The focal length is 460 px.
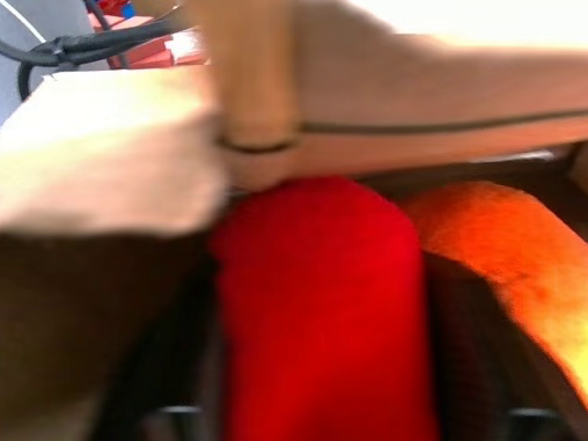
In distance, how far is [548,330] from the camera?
95 millimetres

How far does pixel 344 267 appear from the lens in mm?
72

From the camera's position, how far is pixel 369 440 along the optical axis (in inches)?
2.64

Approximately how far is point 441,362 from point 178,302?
1.64 inches

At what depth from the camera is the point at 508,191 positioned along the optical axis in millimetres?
118

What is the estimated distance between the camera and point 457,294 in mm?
70

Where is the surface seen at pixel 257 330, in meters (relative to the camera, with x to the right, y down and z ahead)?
(-0.006, 0.017, 0.072)

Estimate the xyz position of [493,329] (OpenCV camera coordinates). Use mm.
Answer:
(28, 16, 65)

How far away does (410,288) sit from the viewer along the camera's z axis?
73mm

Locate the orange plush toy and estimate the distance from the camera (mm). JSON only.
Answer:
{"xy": [530, 277], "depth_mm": 104}

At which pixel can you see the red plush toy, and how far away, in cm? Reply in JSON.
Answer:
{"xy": [322, 333], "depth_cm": 7.0}

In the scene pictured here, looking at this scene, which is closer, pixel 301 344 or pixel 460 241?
pixel 301 344

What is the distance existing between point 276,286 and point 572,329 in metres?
0.067

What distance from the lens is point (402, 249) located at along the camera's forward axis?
74mm

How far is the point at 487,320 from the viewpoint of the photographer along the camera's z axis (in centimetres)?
6.6

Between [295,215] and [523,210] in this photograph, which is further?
[523,210]

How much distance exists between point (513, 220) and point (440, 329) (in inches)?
2.10
